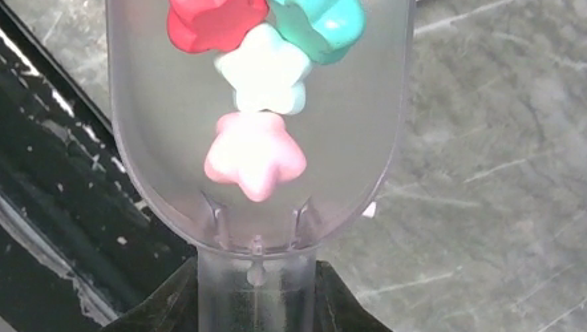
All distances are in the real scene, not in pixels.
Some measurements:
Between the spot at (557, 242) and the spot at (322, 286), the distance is 8.7 inches.
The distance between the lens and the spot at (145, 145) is 4.6 inches.
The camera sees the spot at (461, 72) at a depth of 10.7 inches.
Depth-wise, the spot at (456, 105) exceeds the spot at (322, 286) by 6.3 inches.
